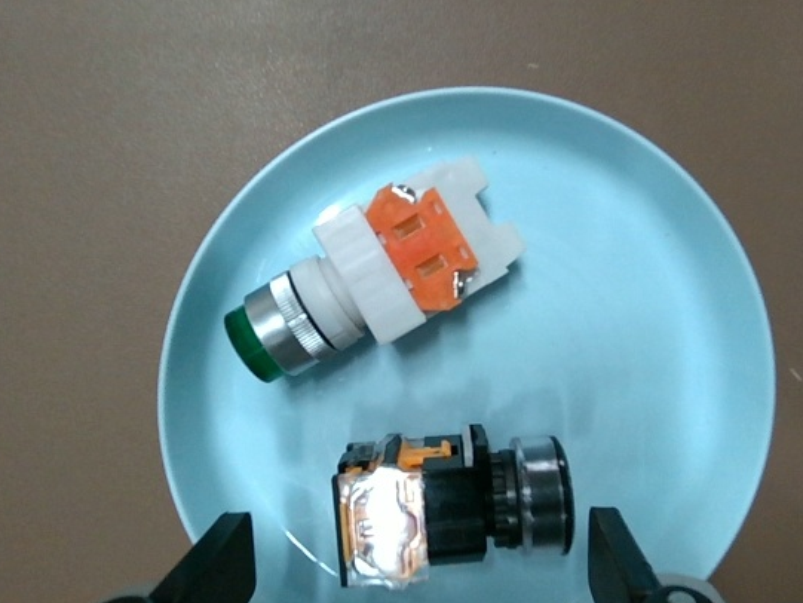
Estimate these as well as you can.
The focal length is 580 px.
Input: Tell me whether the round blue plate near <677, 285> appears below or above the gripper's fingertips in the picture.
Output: above
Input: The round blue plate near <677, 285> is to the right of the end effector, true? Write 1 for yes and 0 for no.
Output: 1
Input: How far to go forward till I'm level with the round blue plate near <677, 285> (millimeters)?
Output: 29 mm
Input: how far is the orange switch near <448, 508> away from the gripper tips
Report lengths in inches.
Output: 0.5 in
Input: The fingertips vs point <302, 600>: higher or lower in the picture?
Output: higher
